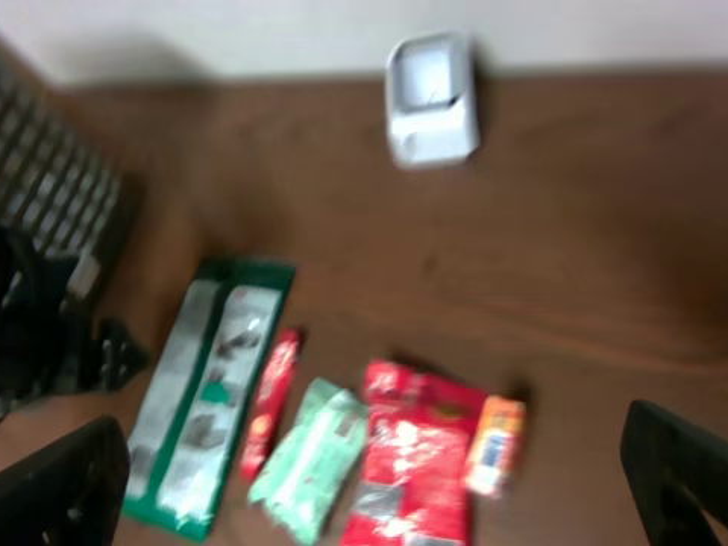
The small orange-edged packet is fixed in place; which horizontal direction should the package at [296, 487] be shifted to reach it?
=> right
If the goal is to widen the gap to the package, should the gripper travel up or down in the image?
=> up
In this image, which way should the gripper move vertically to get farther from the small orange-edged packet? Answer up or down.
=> up
